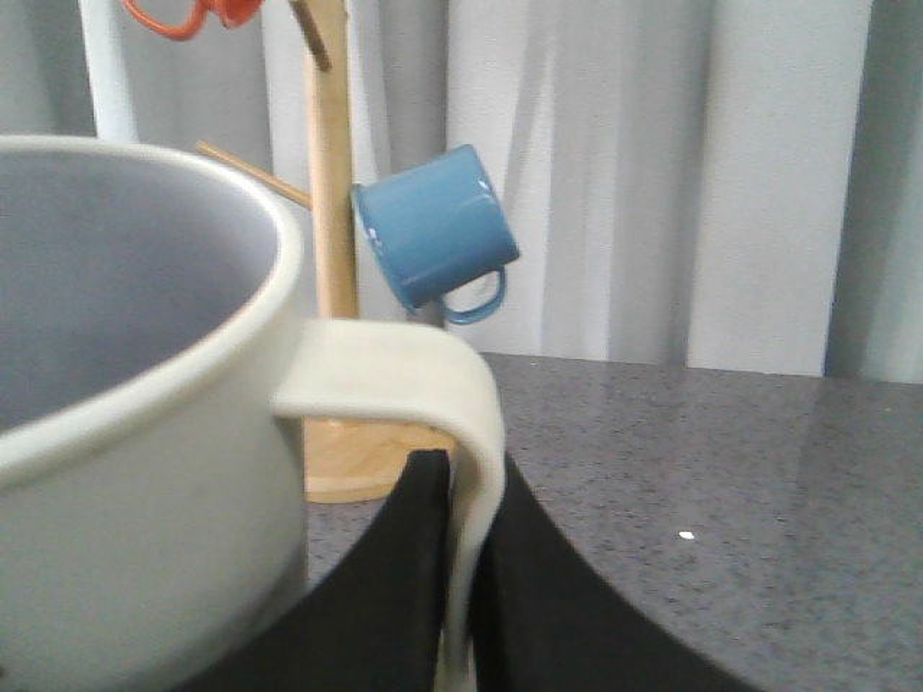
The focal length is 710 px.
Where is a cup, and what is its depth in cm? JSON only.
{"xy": [434, 222], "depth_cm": 34.7}
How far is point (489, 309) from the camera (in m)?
0.400
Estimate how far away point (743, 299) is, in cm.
51.1
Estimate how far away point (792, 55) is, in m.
0.445
